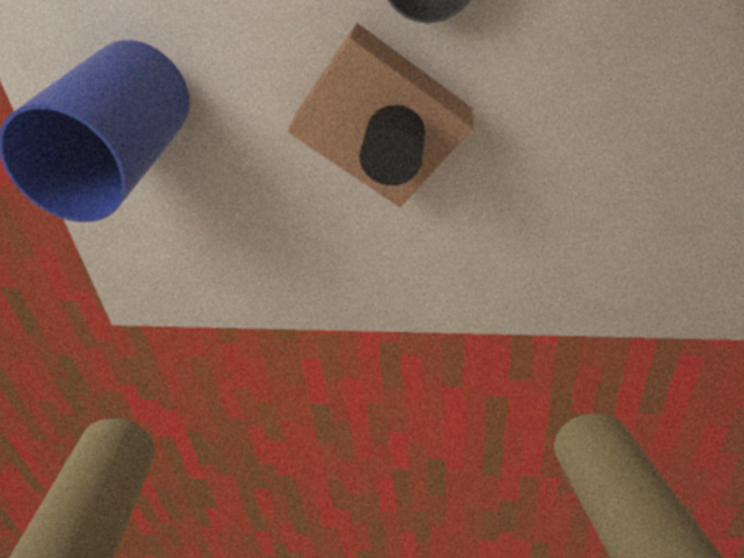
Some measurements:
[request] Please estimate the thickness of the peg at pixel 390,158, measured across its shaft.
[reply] approx. 0.04 m
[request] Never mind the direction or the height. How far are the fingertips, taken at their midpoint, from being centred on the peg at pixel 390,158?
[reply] approx. 0.07 m
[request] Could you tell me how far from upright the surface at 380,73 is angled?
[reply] approx. 90 degrees
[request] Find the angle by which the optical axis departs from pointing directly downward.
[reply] approx. 39 degrees
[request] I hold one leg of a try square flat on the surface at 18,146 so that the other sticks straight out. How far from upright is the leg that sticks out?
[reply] approx. 90 degrees
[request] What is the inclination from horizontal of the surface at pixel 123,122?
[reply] approx. 90 degrees
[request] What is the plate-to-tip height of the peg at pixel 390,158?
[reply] approx. 0.03 m
